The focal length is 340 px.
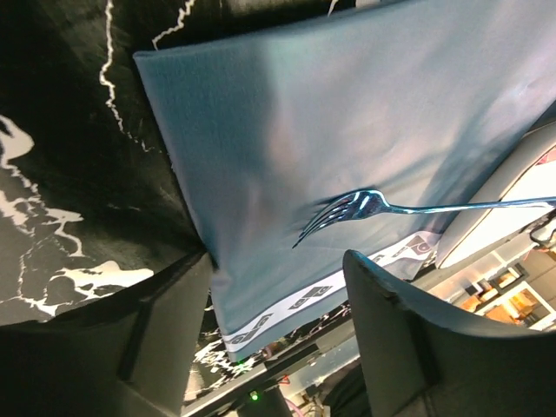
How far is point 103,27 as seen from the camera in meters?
0.068

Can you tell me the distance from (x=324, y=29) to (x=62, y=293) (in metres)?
0.125

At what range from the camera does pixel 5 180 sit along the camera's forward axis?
0.082 meters

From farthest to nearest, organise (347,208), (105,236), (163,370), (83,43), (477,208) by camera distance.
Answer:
(477,208), (347,208), (105,236), (163,370), (83,43)

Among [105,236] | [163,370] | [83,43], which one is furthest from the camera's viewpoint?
[105,236]

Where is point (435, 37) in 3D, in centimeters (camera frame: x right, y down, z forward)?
(5.2, -5.8, 11.2)

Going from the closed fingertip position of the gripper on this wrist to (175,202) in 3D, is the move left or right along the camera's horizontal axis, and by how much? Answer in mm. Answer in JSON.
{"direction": "left", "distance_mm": 34}

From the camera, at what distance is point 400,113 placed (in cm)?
13.5

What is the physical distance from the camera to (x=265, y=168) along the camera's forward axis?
0.120m

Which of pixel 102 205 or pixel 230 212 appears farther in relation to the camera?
pixel 230 212

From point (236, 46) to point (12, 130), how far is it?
54 mm

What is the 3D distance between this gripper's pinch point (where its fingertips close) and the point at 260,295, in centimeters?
7.3

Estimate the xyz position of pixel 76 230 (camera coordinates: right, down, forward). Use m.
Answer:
(-0.063, 0.006, 0.104)

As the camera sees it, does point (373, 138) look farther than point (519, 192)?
No

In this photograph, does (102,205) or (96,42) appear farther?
(102,205)

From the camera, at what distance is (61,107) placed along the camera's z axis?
0.076 meters

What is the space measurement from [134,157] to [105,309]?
42 mm

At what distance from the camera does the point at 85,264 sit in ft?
0.387

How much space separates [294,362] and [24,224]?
16.49 inches

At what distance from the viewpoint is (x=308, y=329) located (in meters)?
0.376

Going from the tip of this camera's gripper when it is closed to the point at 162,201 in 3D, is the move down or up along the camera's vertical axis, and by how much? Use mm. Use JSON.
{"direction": "up", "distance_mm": 23}

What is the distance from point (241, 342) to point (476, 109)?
0.719ft

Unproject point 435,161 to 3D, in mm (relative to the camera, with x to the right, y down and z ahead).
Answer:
(87, -28, 187)

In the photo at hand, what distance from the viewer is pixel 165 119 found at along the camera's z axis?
8.8 centimetres

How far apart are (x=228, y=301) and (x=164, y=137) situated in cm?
12.1

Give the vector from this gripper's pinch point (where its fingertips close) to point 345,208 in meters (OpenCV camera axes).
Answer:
(0.036, -0.021, 0.026)

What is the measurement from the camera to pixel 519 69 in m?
0.153
